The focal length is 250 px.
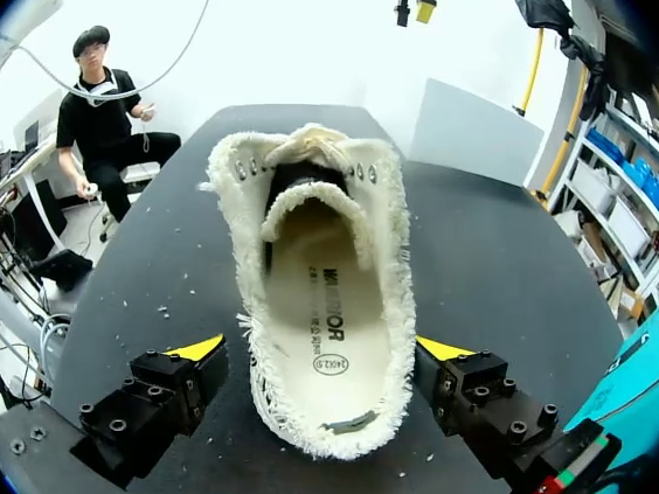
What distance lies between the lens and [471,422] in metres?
0.048

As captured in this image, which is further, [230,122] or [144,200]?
[230,122]

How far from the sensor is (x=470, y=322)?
162 millimetres

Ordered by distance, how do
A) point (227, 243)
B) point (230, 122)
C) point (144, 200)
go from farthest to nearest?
point (230, 122) > point (144, 200) > point (227, 243)

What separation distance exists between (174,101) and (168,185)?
146.6 centimetres

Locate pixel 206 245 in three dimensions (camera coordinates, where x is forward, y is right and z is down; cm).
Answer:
(18.8, -10.3, -0.2)

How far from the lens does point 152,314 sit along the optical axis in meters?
0.136

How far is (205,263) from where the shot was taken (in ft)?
0.575

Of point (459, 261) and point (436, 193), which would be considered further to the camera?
point (436, 193)

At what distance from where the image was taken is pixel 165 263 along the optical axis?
0.170 m

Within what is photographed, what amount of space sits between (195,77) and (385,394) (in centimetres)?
168.8

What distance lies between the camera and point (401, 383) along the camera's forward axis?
0.289 feet

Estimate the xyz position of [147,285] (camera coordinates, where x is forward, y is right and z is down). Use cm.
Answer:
(15.2, -14.0, 2.9)

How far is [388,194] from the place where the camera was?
0.347 ft

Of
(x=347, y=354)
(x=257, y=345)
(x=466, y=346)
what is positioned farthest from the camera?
(x=466, y=346)

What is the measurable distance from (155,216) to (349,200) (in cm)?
21.1

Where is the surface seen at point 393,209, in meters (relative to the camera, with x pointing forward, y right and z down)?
(0.104, 0.028, -0.016)

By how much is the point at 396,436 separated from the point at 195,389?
10.7 centimetres

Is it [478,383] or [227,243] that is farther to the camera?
[227,243]

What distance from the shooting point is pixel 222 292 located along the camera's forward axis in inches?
6.27

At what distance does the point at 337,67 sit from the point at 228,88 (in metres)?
0.655

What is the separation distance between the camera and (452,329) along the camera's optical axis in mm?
157

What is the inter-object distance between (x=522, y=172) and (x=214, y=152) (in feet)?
1.763
